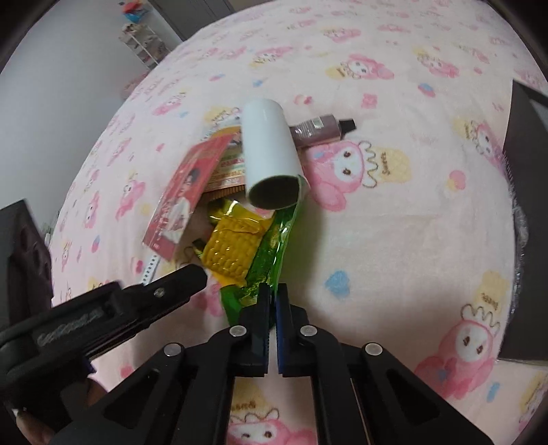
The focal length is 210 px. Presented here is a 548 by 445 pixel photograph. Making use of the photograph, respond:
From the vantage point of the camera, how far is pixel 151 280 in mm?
196

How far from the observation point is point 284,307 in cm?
9.8

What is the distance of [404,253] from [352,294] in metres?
0.047

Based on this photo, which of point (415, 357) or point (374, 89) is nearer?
point (415, 357)

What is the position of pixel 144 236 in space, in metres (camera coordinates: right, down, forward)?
(-0.151, 0.003, 0.219)

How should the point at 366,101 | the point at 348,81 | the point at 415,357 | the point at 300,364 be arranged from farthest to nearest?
1. the point at 348,81
2. the point at 366,101
3. the point at 415,357
4. the point at 300,364

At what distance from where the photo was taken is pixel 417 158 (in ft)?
0.469

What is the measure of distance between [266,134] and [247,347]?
5.83 inches

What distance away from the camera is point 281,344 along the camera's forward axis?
2.97 inches

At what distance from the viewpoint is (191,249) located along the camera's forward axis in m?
0.184

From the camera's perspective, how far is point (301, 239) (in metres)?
0.156

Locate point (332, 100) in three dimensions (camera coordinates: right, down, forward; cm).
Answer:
(7.0, -15.6, 20.3)

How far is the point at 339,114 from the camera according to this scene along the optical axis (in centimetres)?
19.1

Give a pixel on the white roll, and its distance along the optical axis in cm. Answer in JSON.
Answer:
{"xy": [267, 147], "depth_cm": 14.9}

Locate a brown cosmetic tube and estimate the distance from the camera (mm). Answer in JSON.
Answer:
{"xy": [319, 130], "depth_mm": 180}

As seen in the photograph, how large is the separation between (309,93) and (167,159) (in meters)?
0.208

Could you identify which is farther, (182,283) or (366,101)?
(366,101)

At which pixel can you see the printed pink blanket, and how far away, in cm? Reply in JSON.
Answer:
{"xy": [394, 239], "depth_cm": 13.0}

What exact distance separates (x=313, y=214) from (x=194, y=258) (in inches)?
4.42

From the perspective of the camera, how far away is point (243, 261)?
0.490 ft
